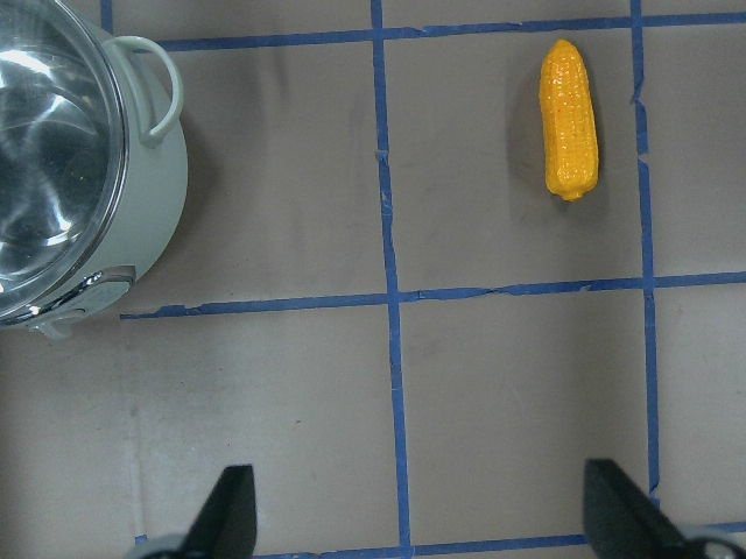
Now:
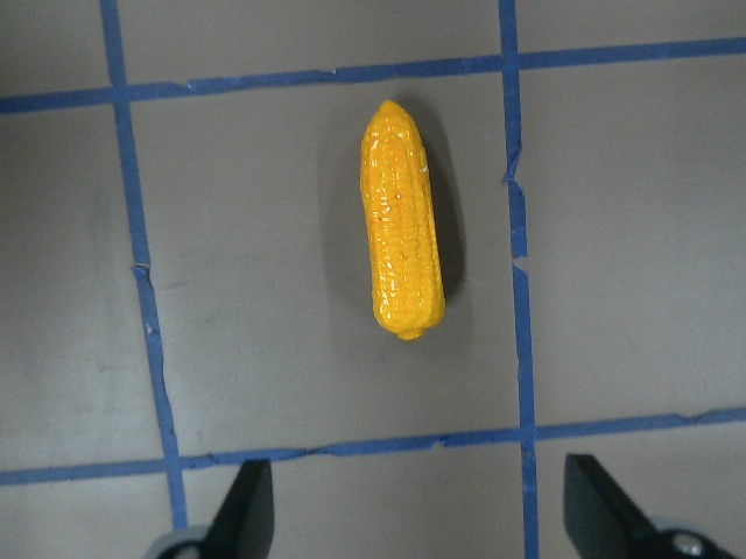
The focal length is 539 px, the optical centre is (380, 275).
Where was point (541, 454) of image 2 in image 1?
[658, 299]
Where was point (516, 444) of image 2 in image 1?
[640, 290]
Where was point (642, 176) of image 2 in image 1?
[726, 99]
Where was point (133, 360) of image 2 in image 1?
[371, 219]
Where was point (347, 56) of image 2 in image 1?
[529, 15]
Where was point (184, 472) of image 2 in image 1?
[400, 304]
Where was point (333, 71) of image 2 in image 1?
[520, 23]
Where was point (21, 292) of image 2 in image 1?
[298, 168]
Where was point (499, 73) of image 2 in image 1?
[629, 29]
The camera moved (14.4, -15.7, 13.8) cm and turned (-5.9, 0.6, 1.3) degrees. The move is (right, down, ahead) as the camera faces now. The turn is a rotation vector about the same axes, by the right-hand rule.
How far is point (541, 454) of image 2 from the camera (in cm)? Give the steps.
Match in image 1: (658, 299)
Lens distortion: small
Corrected for the turn = (658, 299) rotated by (5.9, -0.6, -1.3) degrees = (651, 237)
Parallax in y = 237 - 454 = -217 px
Pixels from centre = 237 - 275 = -38 px
Depth = (focal length · move down - pixels from centre · move ahead) / parallax = (539 · (-15.7) - (-38) · 13.8) / (-217) = (-8462.3 - (-524.4)) / (-217) = -7937.9 / (-217) = 36.6 cm
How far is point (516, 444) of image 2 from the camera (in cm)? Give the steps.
Match in image 1: (640, 290)
Lens distortion: small
Corrected for the turn = (640, 290) rotated by (5.9, -0.6, -1.3) degrees = (633, 229)
Parallax in y = 229 - 444 = -215 px
Pixels from centre = 229 - 275 = -46 px
Depth = (focal length · move down - pixels from centre · move ahead) / parallax = (539 · (-15.7) - (-46) · 13.8) / (-215) = (-8462.3 - (-634.8)) / (-215) = -7827.5 / (-215) = 36.4 cm
